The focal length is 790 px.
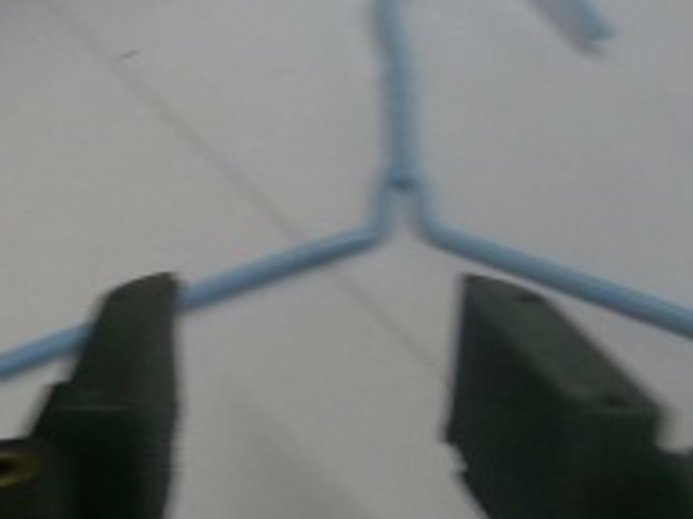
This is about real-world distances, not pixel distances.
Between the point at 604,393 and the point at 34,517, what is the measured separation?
0.05 meters

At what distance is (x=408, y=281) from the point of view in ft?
0.62

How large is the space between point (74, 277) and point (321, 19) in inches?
4.12

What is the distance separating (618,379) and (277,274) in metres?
0.12

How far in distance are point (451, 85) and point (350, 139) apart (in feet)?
0.10

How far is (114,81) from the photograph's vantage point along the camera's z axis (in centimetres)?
22.7

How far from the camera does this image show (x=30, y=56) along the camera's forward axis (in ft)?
0.77

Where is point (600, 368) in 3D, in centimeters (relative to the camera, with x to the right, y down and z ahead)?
(2.5, 1.1, 8.3)

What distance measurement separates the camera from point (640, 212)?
196 mm

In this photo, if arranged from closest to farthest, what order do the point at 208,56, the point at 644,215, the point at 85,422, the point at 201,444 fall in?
the point at 85,422 → the point at 201,444 → the point at 644,215 → the point at 208,56

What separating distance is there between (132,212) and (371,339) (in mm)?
72

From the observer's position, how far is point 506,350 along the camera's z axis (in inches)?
3.43

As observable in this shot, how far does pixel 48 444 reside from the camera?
0.07 m

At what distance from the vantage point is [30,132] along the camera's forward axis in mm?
218

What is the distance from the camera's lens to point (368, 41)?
229mm

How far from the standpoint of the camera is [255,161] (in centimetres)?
20.9

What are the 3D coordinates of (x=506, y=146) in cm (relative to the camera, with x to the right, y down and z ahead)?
(3.9, -2.8, 20.8)

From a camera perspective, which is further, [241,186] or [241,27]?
[241,27]

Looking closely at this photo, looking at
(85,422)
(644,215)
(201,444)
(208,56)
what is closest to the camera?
(85,422)

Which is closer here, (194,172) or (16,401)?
(16,401)

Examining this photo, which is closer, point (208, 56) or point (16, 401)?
point (16, 401)

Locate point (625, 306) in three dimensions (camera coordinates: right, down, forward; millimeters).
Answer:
(61, 11, 182)
